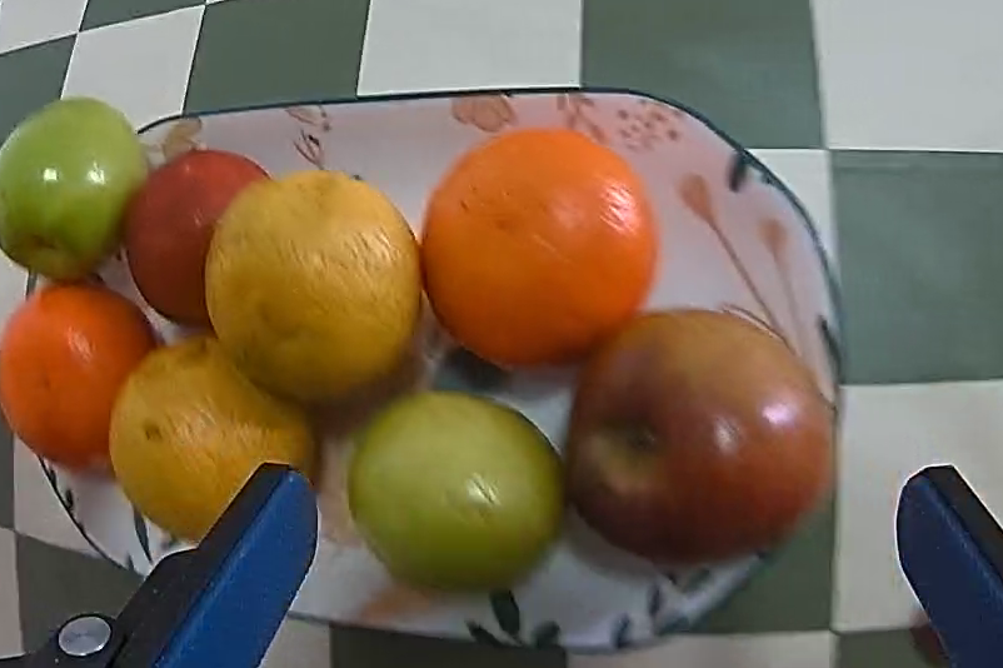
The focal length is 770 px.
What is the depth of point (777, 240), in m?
0.21
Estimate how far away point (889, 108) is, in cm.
24.1
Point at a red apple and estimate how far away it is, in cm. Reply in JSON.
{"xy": [695, 428], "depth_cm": 15.9}
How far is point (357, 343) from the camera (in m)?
0.18
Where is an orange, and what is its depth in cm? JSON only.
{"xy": [543, 230], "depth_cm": 18.5}
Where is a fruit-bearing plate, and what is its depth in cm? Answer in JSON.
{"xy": [737, 242], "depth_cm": 21.9}
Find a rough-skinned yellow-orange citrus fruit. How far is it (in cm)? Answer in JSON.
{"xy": [313, 264], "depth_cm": 16.9}
